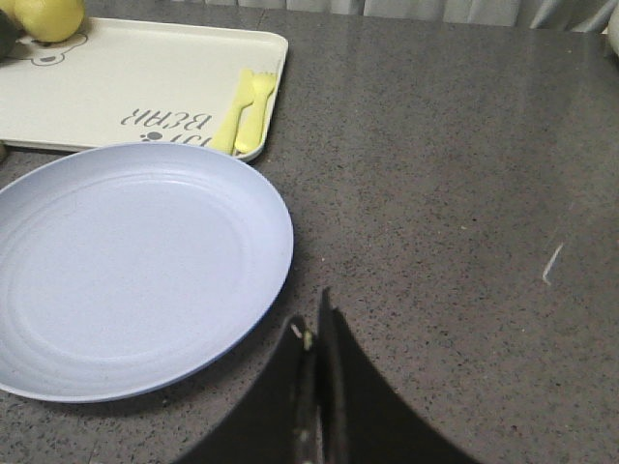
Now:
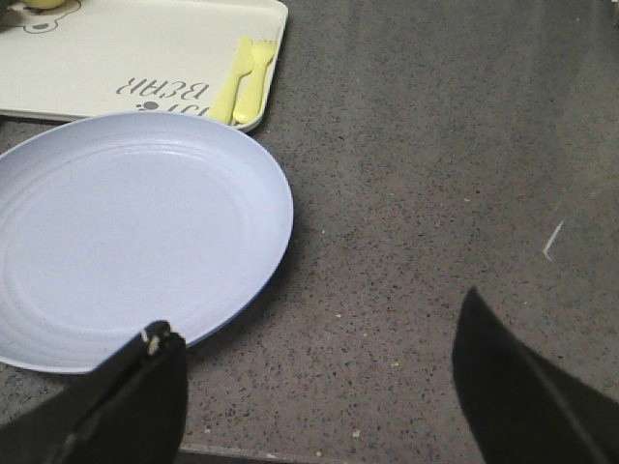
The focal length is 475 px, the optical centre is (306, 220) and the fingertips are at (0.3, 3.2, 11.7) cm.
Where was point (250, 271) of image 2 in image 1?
[251, 299]
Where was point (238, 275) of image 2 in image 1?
[238, 302]
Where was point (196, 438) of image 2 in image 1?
out of view
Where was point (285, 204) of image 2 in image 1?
[285, 232]
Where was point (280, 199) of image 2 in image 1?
[281, 227]
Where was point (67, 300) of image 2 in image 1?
[69, 328]
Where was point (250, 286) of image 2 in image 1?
[250, 314]
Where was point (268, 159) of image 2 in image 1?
[268, 188]
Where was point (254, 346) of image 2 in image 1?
[255, 374]
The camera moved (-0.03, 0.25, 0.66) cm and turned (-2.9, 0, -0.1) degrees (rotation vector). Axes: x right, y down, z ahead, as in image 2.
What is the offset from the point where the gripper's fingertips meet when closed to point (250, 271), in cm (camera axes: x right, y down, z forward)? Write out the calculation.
Match in image 1: (251, 299)
Lens distortion: small
Without the rotation = (251, 299) rotated by (2.9, 0, 0.1) degrees = (251, 274)
Disparity in y = 274 - 271 = 3 px, too small to triangulate
Depth ≈ 31.1 cm
Right of the camera = (x - centre x) × depth / focal length = (250 - 306) × 31.1 / 475 = -3.7 cm
Down from the camera = (y - centre y) × depth / focal length = (271 - 220) × 31.1 / 475 = 3.3 cm
Offset = (right, down, depth) - fingertips = (-3.7, 3.3, 31.1) - (0.3, 3.2, 11.7) = (-4.0, 0.1, 19.4) cm
Would the fingertips close on that exact spot? no
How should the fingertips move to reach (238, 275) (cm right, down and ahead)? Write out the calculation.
Match in image 1: (238, 302)
Lens distortion: small
Without the rotation = (238, 302) rotated by (2.9, 0, 0.1) degrees = (238, 277)
Disparity in y = 277 - 275 = 2 px, too small to triangulate
Depth ≈ 31.5 cm
Right of the camera = (x - centre x) × depth / focal length = (238 - 306) × 31.5 / 475 = -4.5 cm
Down from the camera = (y - centre y) × depth / focal length = (275 - 220) × 31.5 / 475 = 3.6 cm
Offset = (right, down, depth) - fingertips = (-4.5, 3.6, 31.5) - (0.3, 3.2, 11.7) = (-4.8, 0.4, 19.8) cm
Would the fingertips close on that exact spot? no
